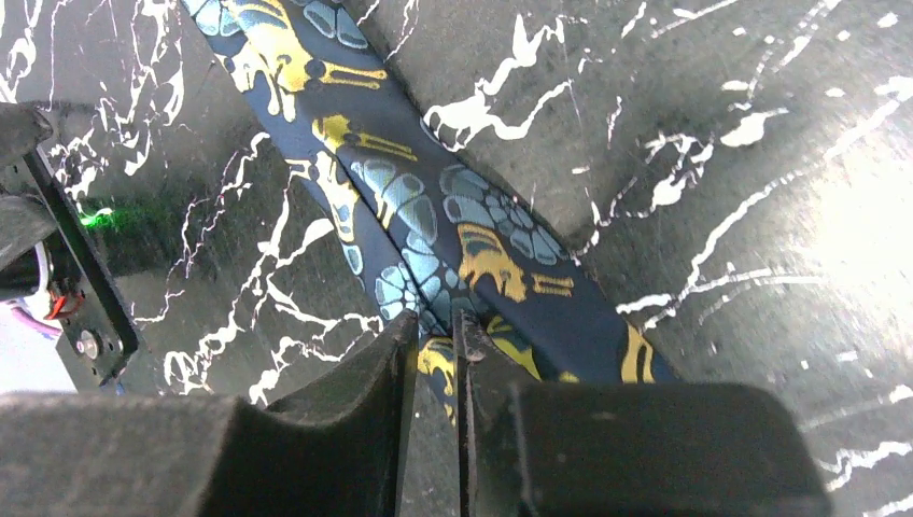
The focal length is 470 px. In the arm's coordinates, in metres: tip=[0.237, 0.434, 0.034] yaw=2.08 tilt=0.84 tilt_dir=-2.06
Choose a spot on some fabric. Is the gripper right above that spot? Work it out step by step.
Fabric: at (448, 248)
Spot straight below the gripper: (432, 318)
Offset right in the image ≈ 0.009 m
Offset up in the image ≈ 0.024 m
Image right, in the arm's axes = (cos(yaw), sin(yaw)) = (cos(2.08), sin(2.08)) = (-0.487, 0.873)
Image up, in the arm's axes = (-sin(yaw), cos(yaw)) = (-0.873, -0.487)
Move = offset right × image right + offset up × image up = 0.009 × (-0.487, 0.873) + 0.024 × (-0.873, -0.487) = (-0.025, -0.004) m
New position = tip + move = (0.237, 0.434) + (-0.025, -0.004) = (0.212, 0.430) m
Distance to move = √((-0.025)² + (-0.004)²) = 0.025 m
Lined up (within 0.02 m)? 0.025 ≥ 0.02, so no
